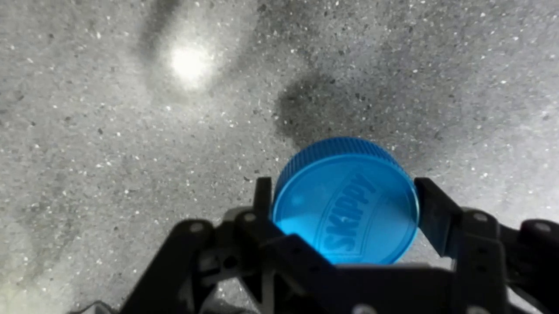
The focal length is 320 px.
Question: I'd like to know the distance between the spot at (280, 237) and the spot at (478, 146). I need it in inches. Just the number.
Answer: 7.2

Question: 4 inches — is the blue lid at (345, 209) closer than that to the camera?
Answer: No

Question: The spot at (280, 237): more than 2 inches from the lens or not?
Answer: Yes

